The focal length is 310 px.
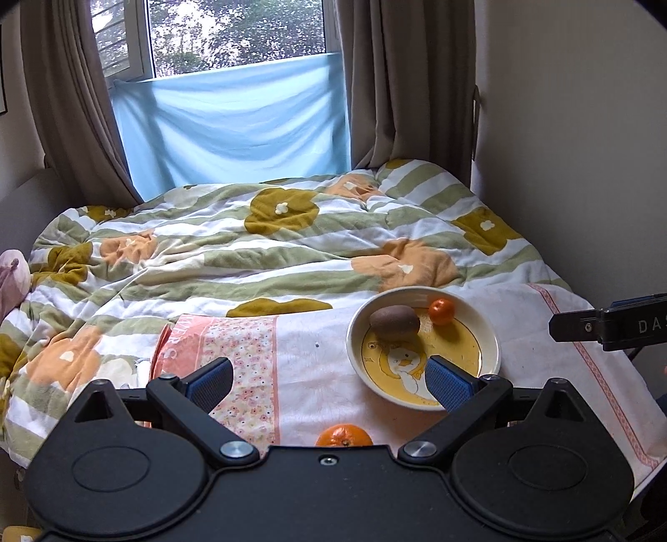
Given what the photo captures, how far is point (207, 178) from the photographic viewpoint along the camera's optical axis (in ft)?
4.71

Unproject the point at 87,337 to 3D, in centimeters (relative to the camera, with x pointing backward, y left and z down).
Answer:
(-66.8, 67.2, 13.5)

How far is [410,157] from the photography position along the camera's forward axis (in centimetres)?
122.9

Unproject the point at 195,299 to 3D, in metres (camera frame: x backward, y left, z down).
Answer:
(-0.785, 0.358, 0.027)

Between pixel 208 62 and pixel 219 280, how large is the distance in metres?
1.12

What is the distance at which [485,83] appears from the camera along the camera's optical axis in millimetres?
1050

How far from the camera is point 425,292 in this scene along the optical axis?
0.44 m

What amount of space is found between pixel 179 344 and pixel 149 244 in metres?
0.69

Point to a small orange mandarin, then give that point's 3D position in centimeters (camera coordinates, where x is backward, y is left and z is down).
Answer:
[442,311], at (-40.3, -15.4, 3.0)

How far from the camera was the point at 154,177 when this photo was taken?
138.0cm

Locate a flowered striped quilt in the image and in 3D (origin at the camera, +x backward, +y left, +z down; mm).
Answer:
(270, 250), at (-886, 168, -113)

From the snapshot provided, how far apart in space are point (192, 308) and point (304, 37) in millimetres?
1307

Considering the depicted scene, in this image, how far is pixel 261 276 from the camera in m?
0.83

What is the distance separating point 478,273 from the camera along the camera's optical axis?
30.61 inches

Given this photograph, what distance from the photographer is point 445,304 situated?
406 millimetres

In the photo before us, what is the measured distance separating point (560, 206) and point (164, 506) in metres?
1.22

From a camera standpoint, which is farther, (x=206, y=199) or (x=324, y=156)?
(x=324, y=156)

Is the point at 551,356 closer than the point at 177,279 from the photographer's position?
Yes

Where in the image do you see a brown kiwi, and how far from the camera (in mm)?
(393, 321), 387 mm

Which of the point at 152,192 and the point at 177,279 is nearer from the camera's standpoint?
the point at 177,279
